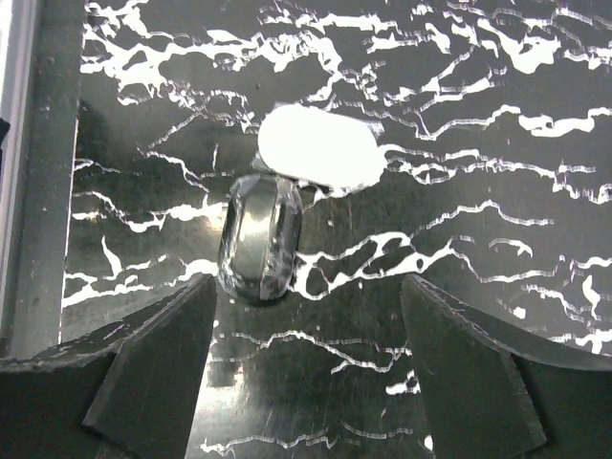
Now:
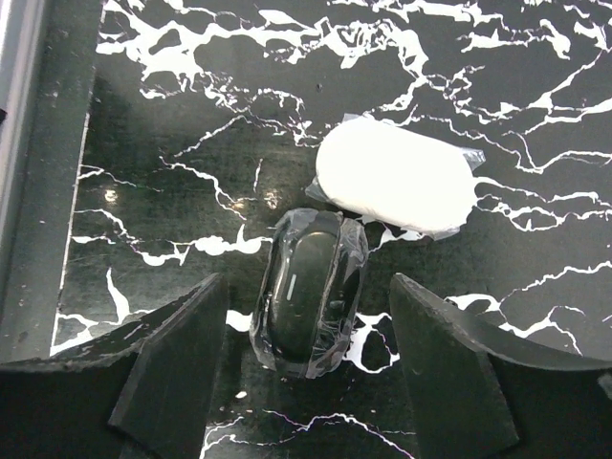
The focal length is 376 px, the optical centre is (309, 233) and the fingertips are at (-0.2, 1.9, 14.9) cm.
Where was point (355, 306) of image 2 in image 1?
[294, 244]
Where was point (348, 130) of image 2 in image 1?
[280, 115]
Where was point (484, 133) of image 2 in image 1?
[389, 113]
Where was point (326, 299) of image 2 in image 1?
[270, 239]
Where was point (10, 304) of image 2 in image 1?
[23, 276]
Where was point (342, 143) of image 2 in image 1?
[275, 125]
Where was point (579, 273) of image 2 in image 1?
[469, 213]
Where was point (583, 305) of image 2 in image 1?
[473, 236]
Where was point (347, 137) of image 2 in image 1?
[280, 121]
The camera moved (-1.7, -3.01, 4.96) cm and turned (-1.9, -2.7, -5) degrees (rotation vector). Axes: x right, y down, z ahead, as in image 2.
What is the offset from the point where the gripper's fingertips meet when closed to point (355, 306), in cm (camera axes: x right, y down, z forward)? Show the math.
Match in image 1: (294, 244)
Lens distortion: small
With the camera's turn undone = (294, 244) rotated by (1.9, 2.7, 5) degrees = (311, 231)
Parallax in y = 231 − 306 = -75 px
Pixels from centre = 231 − 233 = -2 px
Depth = (focal length × move down − pixels from centre × move ahead) / parallax = (376 × (-3.01) − (-2) × 4.96) / (-75) = (-1131.76 − (-9.92)) / (-75) = -1121.84 / (-75) = 15.0 cm
Right of the camera = (x − centre x) × depth / focal length = (355 − 309) × 15.0 / 376 = 1.8 cm
Down from the camera = (y − centre y) × depth / focal length = (306 − 233) × 15.0 / 376 = 2.9 cm
From the fingertips = (right, down, depth) − fingertips = (1.8, 2.9, 15.0) − (-0.2, 1.9, 14.9) = (2.0, 1.0, 0.1) cm
Between the fingers? yes
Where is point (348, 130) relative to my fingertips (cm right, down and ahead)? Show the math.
Match in image 1: (280, 115)
Lens distortion: small
With the camera's turn undone = (280, 115) rotated by (1.9, 2.7, 5) degrees = (309, 100)
Parallax in x = 309 − 348 = -39 px
Pixels from centre = 309 − 309 = 0 px
Depth = (focal length × move right − pixels from centre × move ahead) / parallax = (376 × (-1.7) − 0 × 4.96) / (-39) = (-639.2 − 0) / (-39) = -639.2 / (-39) = 16.4 cm
Right of the camera = (x − centre x) × depth / focal length = (348 − 309) × 16.4 / 376 = 1.7 cm
Down from the camera = (y − centre y) × depth / focal length = (130 − 233) × 16.4 / 376 = -4.5 cm
From the fingertips = (right, down, depth) − fingertips = (1.7, -4.5, 16.4) − (-0.2, 1.9, 14.9) = (1.9, -6.4, 1.5) cm
Between the fingers? no
